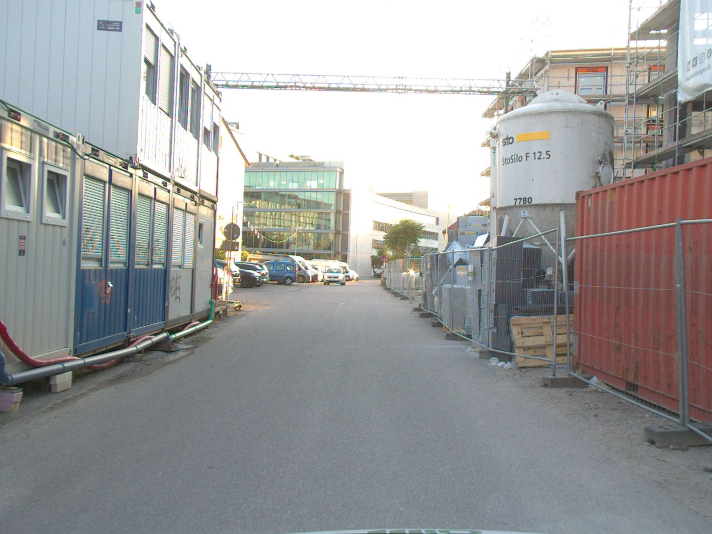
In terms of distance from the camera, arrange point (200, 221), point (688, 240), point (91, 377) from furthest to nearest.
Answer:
point (200, 221) > point (91, 377) > point (688, 240)

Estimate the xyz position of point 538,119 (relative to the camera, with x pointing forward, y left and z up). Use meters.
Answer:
(13.97, -3.59, 2.76)

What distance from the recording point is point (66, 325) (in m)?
9.43

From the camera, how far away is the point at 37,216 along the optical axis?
8.64 meters

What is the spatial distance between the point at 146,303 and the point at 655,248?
28.7 feet

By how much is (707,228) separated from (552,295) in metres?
6.71

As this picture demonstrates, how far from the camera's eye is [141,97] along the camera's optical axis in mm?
12599

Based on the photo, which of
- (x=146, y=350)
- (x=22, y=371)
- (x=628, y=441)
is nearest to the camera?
(x=628, y=441)

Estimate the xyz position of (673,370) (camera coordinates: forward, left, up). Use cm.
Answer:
(763, -343, -107)

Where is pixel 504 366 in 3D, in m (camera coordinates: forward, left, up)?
(12.17, -2.54, -1.63)

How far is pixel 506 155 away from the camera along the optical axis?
1471 cm

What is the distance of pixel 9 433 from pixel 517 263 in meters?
8.58

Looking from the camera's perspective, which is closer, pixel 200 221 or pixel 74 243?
pixel 74 243

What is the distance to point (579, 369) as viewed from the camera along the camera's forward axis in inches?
452

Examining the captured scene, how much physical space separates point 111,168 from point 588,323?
729cm

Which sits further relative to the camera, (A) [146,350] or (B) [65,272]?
(A) [146,350]

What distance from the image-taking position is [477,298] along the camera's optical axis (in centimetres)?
1444

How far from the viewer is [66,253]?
30.3 ft

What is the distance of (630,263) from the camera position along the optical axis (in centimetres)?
876

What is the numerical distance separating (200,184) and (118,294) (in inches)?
242

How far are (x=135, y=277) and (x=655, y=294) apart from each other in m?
8.31

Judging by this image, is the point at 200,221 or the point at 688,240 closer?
the point at 688,240

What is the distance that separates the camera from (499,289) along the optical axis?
12840 mm
